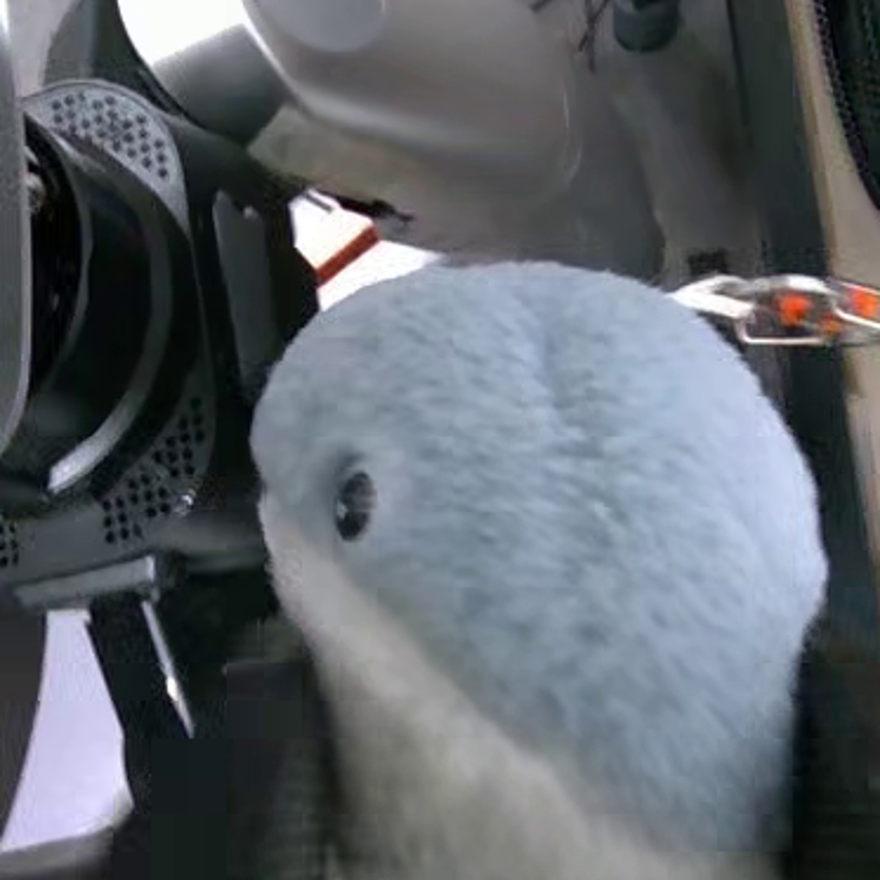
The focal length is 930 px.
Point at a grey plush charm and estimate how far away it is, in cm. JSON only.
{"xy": [550, 598], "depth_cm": 7.1}
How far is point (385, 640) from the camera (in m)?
0.077
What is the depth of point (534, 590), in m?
0.072
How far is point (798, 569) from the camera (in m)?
0.082
